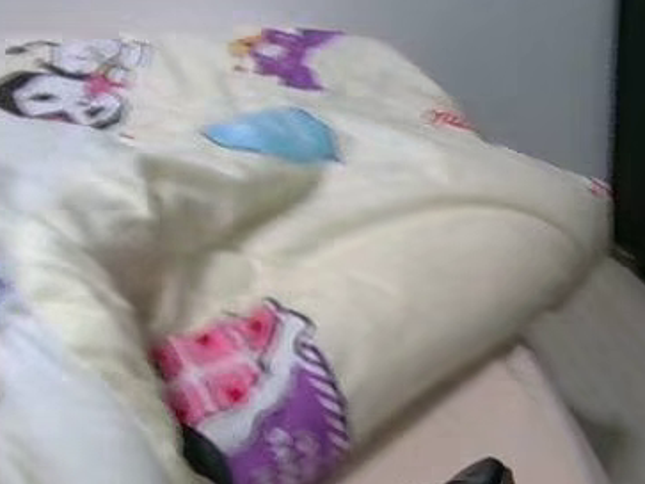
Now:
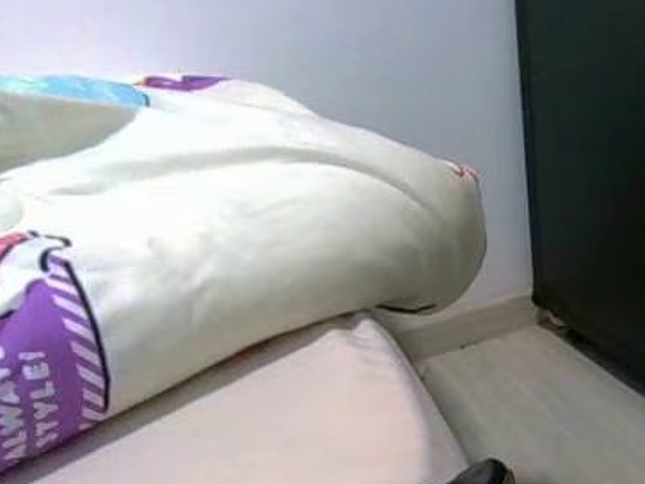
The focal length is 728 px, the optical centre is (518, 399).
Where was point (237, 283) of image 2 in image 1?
[433, 342]
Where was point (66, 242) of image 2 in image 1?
[307, 321]
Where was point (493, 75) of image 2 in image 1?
[590, 11]
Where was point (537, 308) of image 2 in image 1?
[612, 244]
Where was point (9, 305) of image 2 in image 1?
[284, 392]
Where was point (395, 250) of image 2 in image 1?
[548, 287]
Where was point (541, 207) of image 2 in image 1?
[625, 147]
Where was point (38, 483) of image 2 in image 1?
out of view
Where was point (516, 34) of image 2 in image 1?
out of view
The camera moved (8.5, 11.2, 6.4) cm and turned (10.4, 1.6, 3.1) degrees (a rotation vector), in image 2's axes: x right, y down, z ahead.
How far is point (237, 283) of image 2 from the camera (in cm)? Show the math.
Same point in image 1: (433, 342)
Lens distortion: small
With the camera's turn undone = (433, 342) rotated by (-10.4, -1.6, -3.1) degrees = (413, 480)
Parallax in y = 480 − 283 = 197 px
Pixels from centre = 480 − 399 = 81 px
Depth = (focal length × move down − pixels from centre × move ahead) / parallax = (728 × 11.2 − 81 × 6.4) / 197 = (8153.6 − 518.4) / 197 = 7635.2 / 197 = 38.8 cm
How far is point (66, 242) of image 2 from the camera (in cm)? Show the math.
Same point in image 1: (307, 321)
Lens distortion: small
With the camera's turn undone = (307, 321) rotated by (-10.4, -1.6, -3.1) degrees = (285, 466)
Parallax in y = 466 − 242 = 224 px
Pixels from centre = 466 − 399 = 67 px
Depth = (focal length × move down − pixels from centre × move ahead) / parallax = (728 × 11.2 − 67 × 6.4) / 224 = (8153.6 − 428.8) / 224 = 7724.8 / 224 = 34.5 cm
